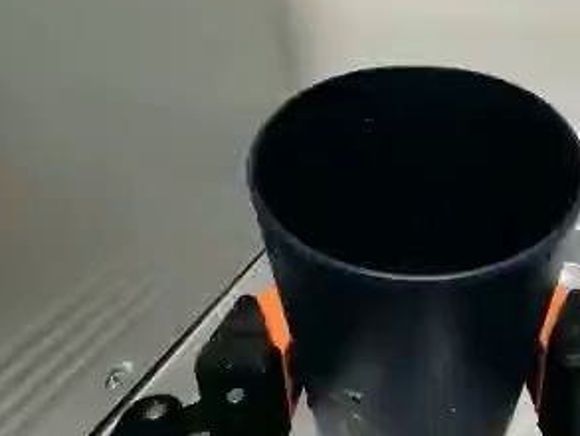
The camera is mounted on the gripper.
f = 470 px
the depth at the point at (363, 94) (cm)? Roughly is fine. 13 cm
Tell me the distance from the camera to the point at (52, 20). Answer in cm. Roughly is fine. 20 cm
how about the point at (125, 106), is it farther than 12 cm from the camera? Yes
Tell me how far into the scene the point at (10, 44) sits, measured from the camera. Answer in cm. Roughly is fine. 19 cm
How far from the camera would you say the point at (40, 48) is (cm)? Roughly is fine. 20 cm
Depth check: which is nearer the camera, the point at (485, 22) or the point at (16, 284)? The point at (16, 284)
